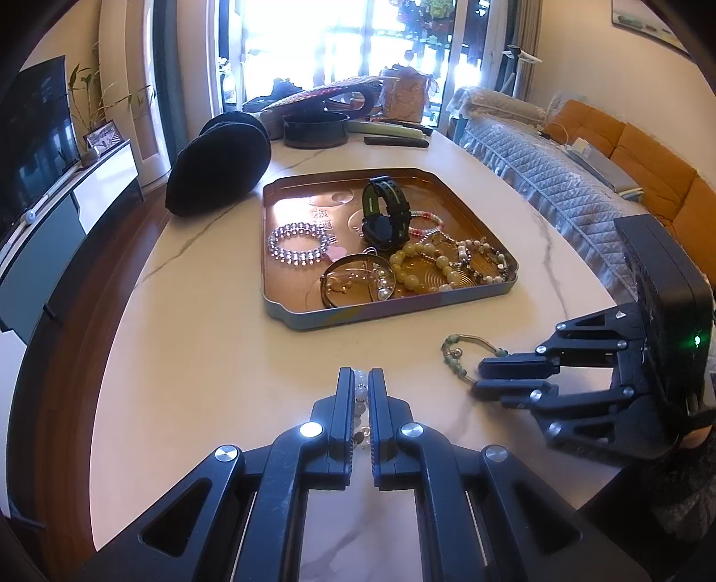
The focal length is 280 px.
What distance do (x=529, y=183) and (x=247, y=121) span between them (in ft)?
3.815

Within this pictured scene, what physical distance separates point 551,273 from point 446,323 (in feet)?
0.609

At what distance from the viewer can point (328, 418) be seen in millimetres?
89

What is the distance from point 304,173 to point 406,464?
430 millimetres

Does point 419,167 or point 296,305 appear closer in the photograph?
point 296,305

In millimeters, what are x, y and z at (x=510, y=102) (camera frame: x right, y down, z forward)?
(965, -1279, 1210)

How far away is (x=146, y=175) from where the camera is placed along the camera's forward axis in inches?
46.04

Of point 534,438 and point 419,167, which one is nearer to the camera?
point 534,438

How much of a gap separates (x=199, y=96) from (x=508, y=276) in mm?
2199

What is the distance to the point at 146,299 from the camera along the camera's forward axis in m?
0.216

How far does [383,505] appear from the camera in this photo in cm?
12.9

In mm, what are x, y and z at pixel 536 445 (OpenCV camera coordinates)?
(130, 105, 152)

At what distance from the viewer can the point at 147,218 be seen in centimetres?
106.7

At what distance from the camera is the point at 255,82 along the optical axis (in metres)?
2.337

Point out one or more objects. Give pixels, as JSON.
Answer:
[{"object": "metal bangle", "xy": [353, 282]}, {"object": "silver bead bracelet", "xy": [297, 246]}]

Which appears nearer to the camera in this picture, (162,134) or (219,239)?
(219,239)

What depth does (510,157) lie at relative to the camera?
1.044 m

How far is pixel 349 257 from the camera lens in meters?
0.249
